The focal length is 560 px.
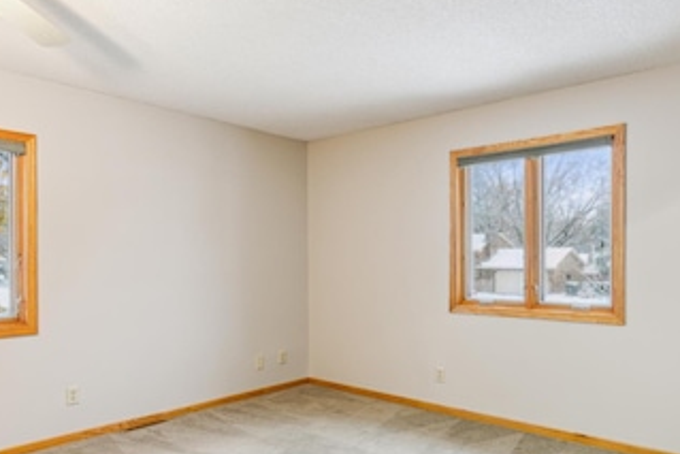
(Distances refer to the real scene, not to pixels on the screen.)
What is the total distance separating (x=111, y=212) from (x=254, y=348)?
1.70 metres

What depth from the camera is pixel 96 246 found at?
153 inches

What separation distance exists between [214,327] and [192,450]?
1.25 meters

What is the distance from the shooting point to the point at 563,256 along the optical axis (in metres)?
3.84

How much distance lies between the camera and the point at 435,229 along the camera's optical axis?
14.6 ft

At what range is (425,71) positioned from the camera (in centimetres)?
345

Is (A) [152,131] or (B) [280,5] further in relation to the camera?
(A) [152,131]

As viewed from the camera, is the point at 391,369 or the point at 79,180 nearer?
the point at 79,180

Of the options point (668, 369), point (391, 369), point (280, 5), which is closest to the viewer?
point (280, 5)

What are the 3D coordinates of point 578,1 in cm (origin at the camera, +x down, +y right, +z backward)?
(-98, 104, -254)

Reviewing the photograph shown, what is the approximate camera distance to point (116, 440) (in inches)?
145

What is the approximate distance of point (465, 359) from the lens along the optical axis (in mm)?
4216

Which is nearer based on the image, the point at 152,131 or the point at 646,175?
the point at 646,175

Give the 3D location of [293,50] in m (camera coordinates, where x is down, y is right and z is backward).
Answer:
(-0.94, -0.25, -3.12)

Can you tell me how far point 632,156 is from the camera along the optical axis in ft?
11.4

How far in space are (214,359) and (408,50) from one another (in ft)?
9.37

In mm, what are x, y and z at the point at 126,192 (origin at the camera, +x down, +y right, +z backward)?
(-230, -1526, -4071)

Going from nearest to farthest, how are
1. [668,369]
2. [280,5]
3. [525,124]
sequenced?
[280,5] → [668,369] → [525,124]

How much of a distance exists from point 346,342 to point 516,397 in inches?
65.5

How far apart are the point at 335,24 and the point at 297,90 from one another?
1.08 metres

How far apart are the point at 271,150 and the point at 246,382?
6.80 ft

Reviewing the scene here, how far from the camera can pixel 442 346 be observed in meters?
4.37

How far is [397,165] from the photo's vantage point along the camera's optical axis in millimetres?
4747
